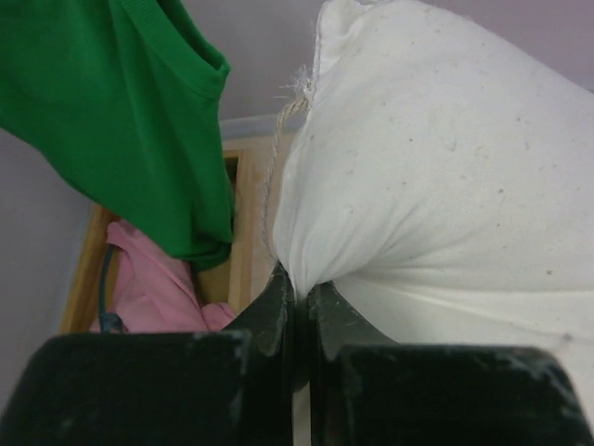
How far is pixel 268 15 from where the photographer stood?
1.646 feet

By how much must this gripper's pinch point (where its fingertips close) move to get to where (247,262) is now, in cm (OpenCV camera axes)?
(-7.7, 3.5, 35.7)

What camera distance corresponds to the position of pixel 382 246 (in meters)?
0.122

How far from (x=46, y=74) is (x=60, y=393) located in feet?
1.171

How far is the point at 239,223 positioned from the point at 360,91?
0.384 m

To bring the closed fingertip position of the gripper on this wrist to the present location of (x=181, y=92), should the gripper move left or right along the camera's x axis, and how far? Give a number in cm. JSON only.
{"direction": "left", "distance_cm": 9.3}

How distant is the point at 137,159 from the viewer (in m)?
0.341

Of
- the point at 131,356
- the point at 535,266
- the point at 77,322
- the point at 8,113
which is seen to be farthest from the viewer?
the point at 77,322

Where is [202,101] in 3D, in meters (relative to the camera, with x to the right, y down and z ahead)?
(-0.077, -0.095, 0.282)

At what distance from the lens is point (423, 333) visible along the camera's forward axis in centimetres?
13.0

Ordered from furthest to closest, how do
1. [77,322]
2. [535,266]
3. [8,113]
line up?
[77,322] > [8,113] > [535,266]

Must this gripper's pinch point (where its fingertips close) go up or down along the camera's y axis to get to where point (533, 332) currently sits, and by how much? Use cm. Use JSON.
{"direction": "down", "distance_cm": 2.4}

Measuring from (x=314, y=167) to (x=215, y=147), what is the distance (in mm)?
224

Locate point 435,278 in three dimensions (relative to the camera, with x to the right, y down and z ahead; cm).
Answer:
(5.0, 2.0, 13.4)

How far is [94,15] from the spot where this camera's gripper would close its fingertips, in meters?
0.233

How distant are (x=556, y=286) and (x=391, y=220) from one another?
86mm

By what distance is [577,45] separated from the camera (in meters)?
0.571

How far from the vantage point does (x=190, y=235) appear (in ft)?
1.408

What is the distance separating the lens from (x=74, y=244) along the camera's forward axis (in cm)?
56.9

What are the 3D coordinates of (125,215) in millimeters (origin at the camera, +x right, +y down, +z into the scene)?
(-213, -10, 436)

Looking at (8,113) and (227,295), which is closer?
(8,113)

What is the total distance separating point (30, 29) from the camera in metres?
0.266

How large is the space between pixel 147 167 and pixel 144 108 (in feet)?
0.218

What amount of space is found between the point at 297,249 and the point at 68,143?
363 millimetres

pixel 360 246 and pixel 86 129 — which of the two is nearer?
pixel 360 246

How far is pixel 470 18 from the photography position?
522mm

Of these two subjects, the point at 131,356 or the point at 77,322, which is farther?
the point at 77,322
